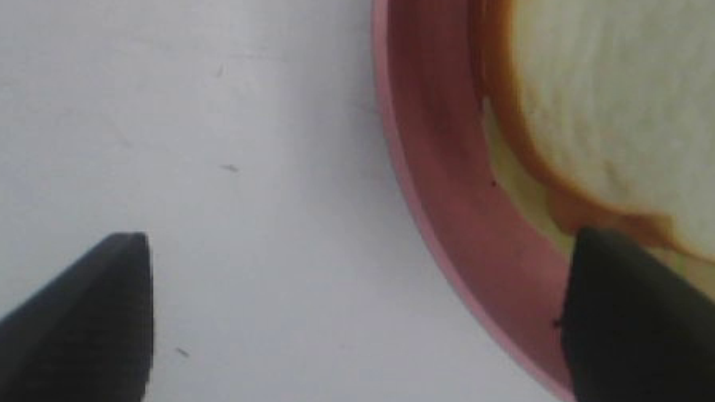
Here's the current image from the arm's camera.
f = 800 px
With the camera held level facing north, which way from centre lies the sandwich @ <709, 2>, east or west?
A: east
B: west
A: east
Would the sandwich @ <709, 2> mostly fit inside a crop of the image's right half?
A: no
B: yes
B: yes
